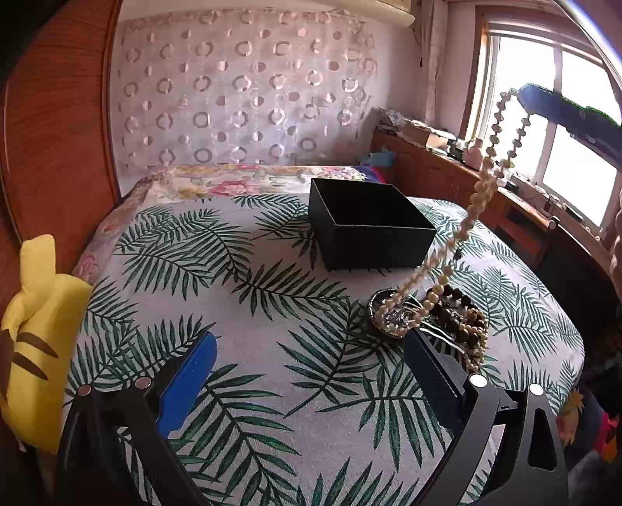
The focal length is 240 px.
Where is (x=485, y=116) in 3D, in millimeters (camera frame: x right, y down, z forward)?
(1494, -1264, 1325)

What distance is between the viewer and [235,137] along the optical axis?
174.6cm

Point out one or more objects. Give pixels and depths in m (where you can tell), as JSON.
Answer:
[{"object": "black open box", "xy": [368, 230], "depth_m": 0.228}, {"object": "wooden sideboard", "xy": [446, 174], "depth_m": 1.368}, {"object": "small dark dish", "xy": [374, 317]}, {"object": "yellow plush toy", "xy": [39, 330]}, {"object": "cream pearl necklace", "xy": [472, 212]}]

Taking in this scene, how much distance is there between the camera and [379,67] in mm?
1591

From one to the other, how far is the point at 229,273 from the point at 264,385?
12.4 cm

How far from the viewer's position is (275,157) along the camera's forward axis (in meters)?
1.968

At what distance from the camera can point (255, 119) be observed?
1.696 m

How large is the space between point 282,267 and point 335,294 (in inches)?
2.49

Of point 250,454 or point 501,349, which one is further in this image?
point 501,349

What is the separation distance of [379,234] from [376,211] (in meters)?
0.126

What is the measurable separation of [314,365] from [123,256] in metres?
0.256

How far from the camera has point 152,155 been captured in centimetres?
155.5

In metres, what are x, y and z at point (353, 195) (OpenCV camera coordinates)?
(0.062, -0.099, 0.330)

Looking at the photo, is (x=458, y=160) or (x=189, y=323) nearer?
(x=189, y=323)

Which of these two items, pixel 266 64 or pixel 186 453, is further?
pixel 266 64

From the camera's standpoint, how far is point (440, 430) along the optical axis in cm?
12.9

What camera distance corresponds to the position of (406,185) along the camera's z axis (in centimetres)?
176.7

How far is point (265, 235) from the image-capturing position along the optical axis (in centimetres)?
29.4
